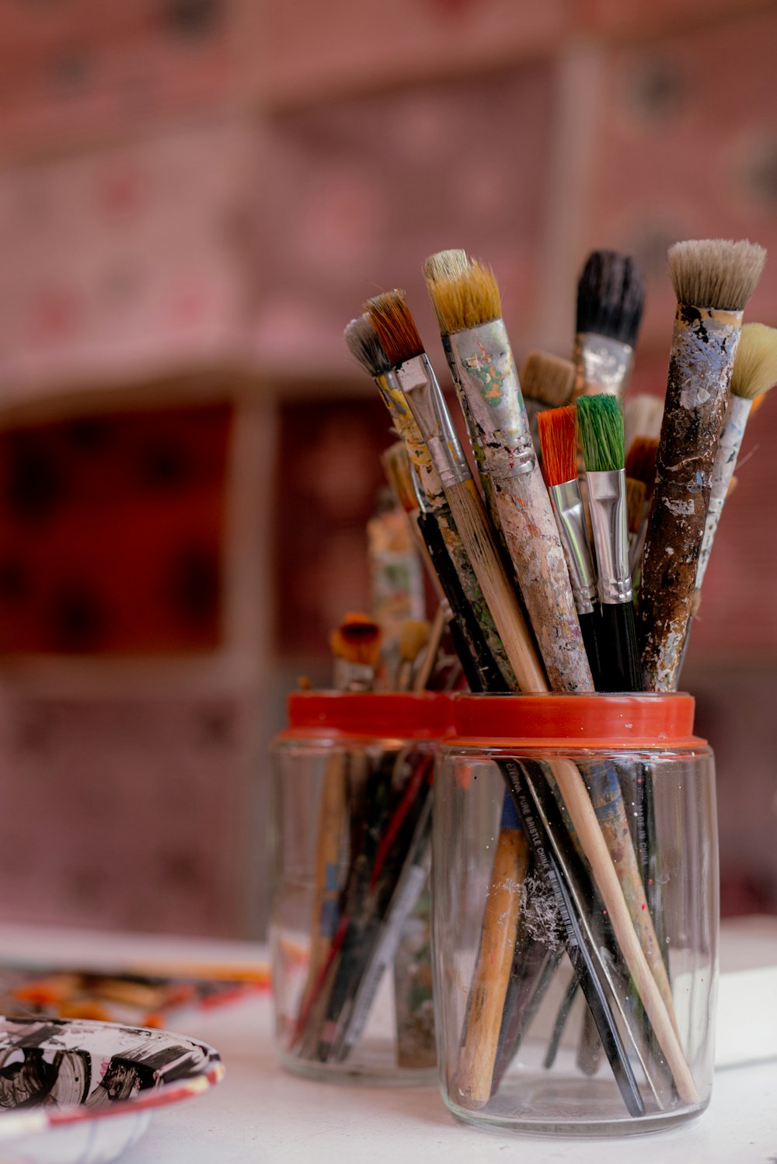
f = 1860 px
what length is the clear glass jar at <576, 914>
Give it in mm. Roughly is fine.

about 131 mm

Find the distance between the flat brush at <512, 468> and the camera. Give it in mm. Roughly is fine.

about 559 mm

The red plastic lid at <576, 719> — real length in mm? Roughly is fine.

about 71 mm

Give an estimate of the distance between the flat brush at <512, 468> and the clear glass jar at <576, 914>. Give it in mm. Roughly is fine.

about 134 mm

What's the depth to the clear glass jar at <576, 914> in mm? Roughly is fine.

about 552 mm

